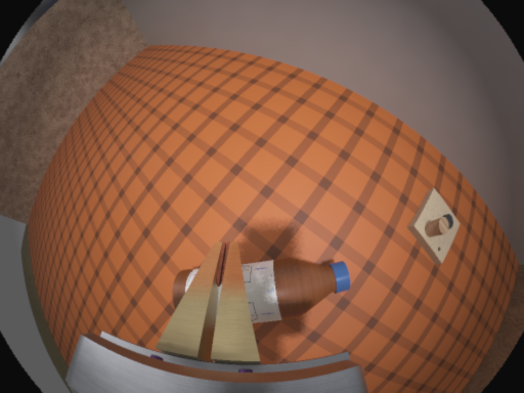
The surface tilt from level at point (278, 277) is 31 deg.
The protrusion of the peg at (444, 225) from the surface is 28 mm.
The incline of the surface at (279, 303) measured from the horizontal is 13 deg.
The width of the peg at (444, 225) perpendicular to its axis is 20 mm.
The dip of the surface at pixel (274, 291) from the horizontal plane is 10 deg.
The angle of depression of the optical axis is 71 deg.
